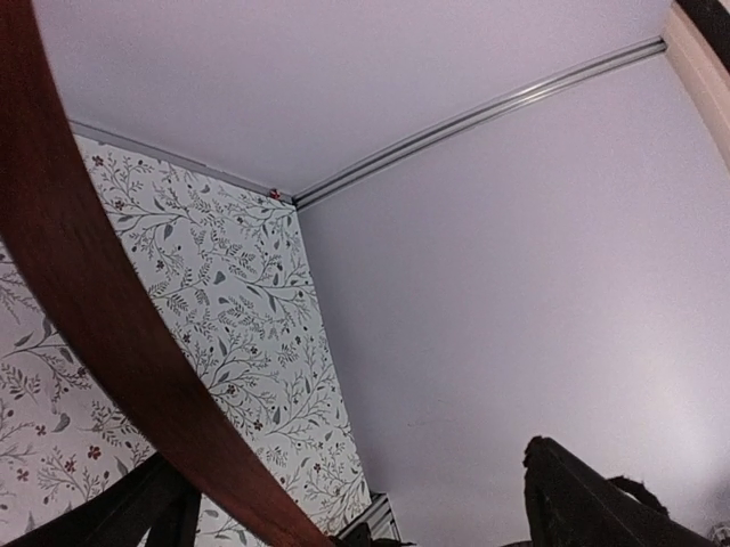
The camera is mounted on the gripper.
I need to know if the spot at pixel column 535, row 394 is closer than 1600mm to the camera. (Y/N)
Y.

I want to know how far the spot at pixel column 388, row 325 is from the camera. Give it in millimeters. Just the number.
827

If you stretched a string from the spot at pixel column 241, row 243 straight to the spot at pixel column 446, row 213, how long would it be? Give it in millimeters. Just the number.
415

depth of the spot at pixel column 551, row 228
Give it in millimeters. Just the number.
690

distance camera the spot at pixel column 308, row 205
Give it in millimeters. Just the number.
942

